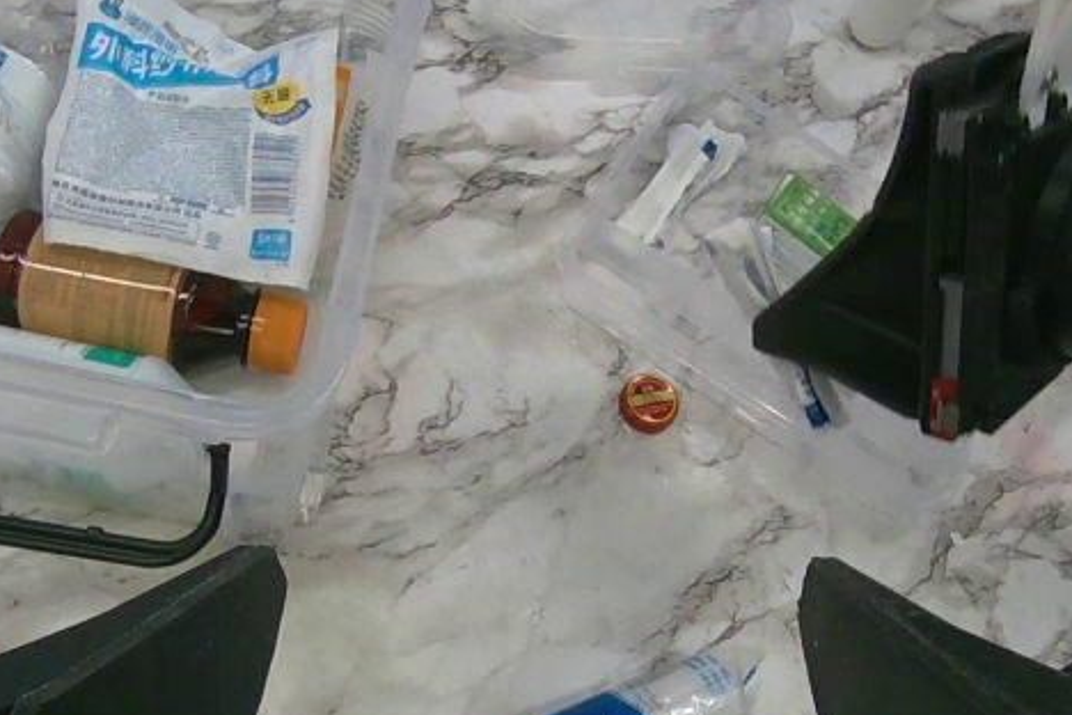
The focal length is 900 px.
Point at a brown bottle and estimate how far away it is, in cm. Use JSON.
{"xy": [140, 301], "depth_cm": 29.9}
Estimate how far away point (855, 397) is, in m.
0.428
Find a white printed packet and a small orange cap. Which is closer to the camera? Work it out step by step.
White printed packet: pixel (175, 122), depth ≈ 30.7 cm
Small orange cap: pixel (647, 397), depth ≈ 38.6 cm
Depths: 30.7 < 38.6
Answer: white printed packet
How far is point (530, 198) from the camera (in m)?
0.415
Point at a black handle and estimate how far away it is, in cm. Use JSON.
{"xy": [83, 541], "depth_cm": 24.2}
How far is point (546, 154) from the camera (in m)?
0.427
